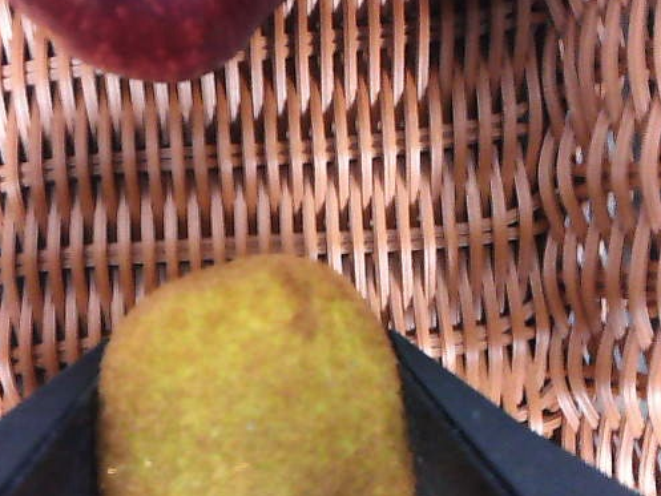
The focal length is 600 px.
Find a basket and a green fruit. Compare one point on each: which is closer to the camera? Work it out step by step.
Basket: pixel (442, 129), depth: about 13.3 cm
Green fruit: pixel (253, 399), depth: about 8.7 cm
Comparison: 8.7 < 13.3
Answer: green fruit
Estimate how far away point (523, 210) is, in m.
0.13
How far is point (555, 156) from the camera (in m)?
0.13
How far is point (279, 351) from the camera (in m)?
0.09
